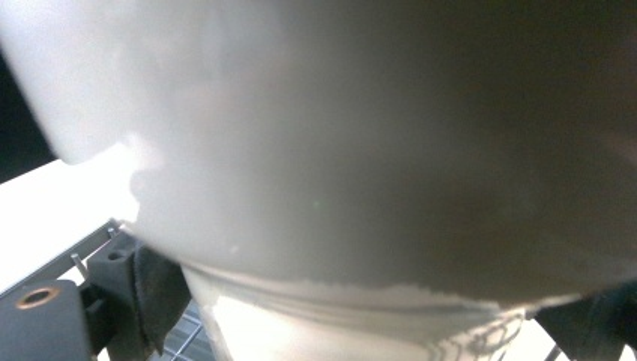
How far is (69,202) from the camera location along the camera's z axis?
360 millimetres

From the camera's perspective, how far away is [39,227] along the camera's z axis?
0.325 meters

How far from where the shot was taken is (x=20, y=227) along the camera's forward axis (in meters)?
0.326

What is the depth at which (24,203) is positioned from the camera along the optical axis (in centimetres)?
36.0

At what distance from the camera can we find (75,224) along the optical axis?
329 mm

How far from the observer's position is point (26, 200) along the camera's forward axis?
0.363 meters

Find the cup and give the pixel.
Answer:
(338, 151)

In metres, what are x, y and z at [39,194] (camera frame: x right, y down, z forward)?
(-0.321, 0.017, 0.374)

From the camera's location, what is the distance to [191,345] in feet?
0.611

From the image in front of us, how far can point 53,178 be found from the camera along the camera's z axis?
0.401 meters
